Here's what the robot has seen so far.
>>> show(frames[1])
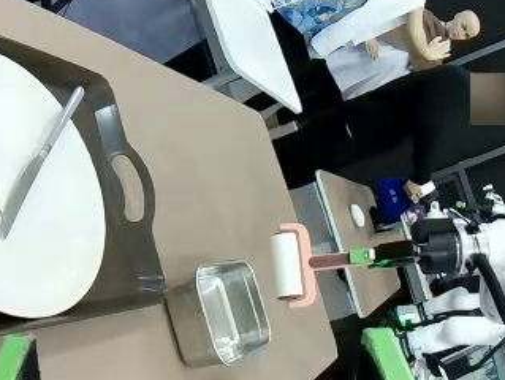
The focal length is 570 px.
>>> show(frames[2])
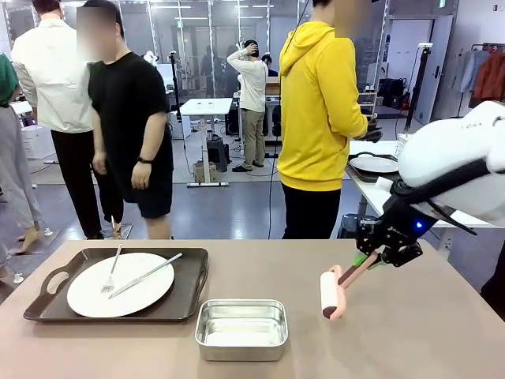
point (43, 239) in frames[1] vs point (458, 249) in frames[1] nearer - Point (43, 239) in frames[1]
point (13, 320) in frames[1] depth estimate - 44.3 centimetres
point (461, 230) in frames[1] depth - 90.0 centimetres
